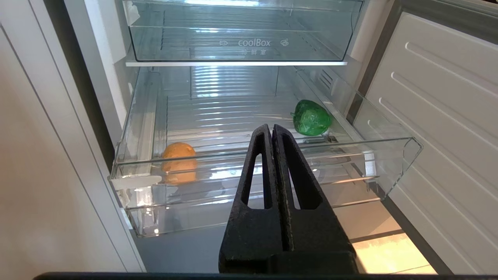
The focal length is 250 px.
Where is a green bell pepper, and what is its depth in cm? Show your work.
Location: (311, 117)
Edge pixels: (294, 111), (329, 128)
Size in pixels = sqrt((329 - 294)^2 + (128 - 111)^2) = 39 px
Physical size: about 8.8 cm
Distance = focal length * physical size / size in pixels = 250 * 8.8 / 39 = 56.4 cm
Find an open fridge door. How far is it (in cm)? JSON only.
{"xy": [448, 117], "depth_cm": 36.8}
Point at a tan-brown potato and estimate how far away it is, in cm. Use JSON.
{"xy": [178, 161], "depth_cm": 31.8}
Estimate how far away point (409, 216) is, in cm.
45.4
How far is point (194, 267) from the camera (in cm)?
86.4
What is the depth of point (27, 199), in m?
0.622
